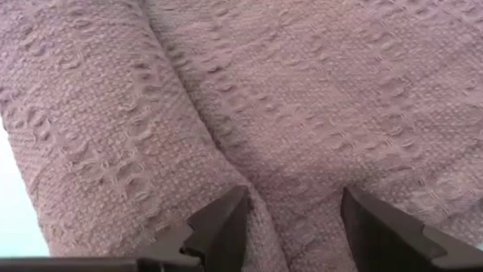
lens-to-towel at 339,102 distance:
12.9 centimeters
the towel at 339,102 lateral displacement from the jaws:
Right: 2.1 centimeters
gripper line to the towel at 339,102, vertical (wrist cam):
Up: 2.9 centimeters
